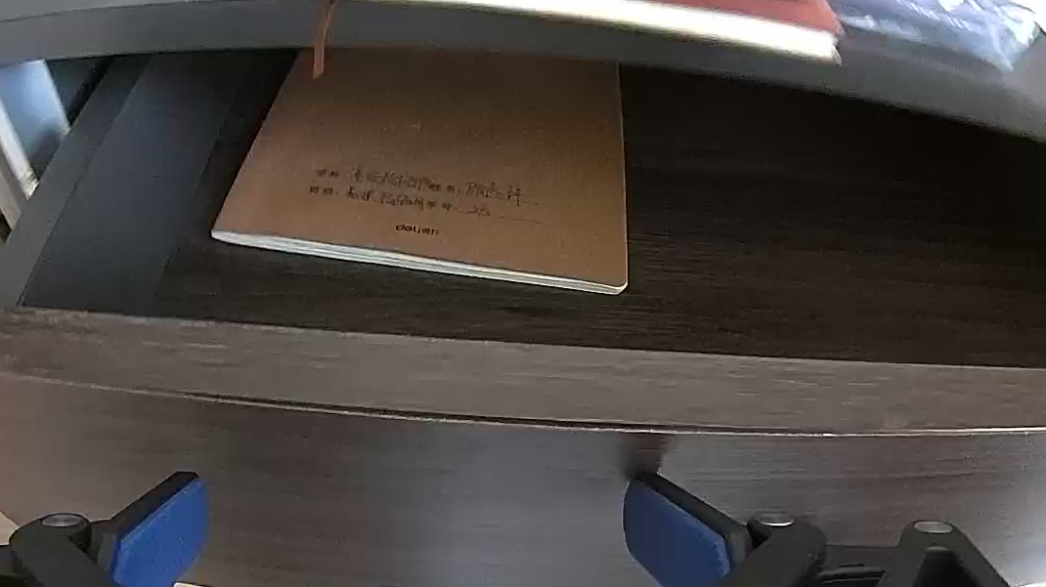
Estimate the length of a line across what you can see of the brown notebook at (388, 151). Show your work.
Physical size ≈ 17.8 cm
Endpoints: (255, 136), (624, 180)
Apparent size = √((624 - 255)² + (180 - 136)²) = 372 px
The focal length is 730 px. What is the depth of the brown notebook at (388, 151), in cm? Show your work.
Distance = focal length · physical size / apparent size = 730 · 17.8 / 372 = 34.9 cm
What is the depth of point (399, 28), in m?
0.19
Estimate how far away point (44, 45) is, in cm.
20.7
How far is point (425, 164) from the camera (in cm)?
33.2
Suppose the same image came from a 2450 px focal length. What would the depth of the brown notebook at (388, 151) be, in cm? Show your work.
Distance = focal length · physical size / apparent size = 2450 · 17.8 / 372 = 117.2 cm
